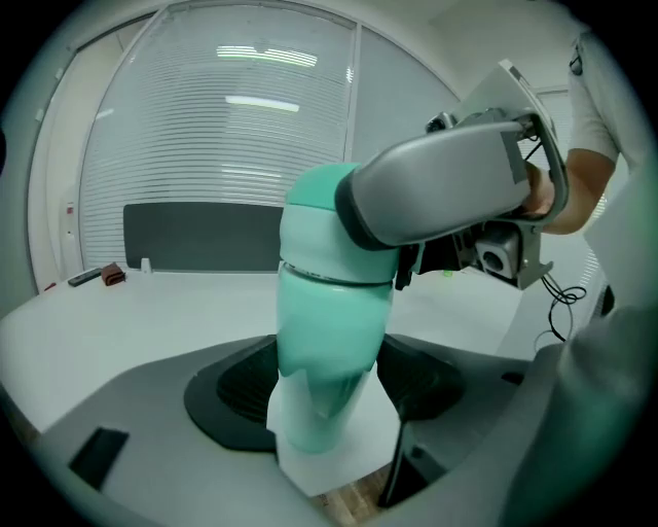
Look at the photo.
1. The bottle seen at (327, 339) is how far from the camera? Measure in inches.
2.5in.
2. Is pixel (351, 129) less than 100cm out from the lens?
Yes.
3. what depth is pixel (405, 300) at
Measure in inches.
19.0in.
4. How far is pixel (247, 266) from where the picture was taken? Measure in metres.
0.546m.
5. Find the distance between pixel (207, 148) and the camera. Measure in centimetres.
40.6cm.
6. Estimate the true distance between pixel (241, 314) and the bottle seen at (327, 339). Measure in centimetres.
33.1cm.
